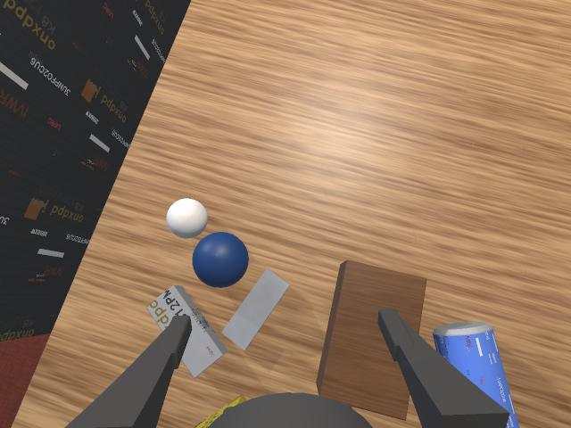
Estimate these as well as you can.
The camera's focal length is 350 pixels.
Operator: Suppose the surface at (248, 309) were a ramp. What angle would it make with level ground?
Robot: 0 deg
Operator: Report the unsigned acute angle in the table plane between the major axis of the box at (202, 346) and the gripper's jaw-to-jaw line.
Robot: 53 deg
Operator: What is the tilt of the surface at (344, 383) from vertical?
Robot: 90 deg
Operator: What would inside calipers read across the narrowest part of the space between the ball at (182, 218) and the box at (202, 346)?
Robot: 4.9 cm
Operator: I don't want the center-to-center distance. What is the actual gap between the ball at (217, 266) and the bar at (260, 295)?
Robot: 1.6 cm
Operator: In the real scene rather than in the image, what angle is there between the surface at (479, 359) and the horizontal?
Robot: 4 deg
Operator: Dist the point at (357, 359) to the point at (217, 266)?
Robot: 15.2 cm
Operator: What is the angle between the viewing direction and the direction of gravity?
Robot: 13 deg
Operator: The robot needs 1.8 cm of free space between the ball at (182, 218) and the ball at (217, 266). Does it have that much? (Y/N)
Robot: N
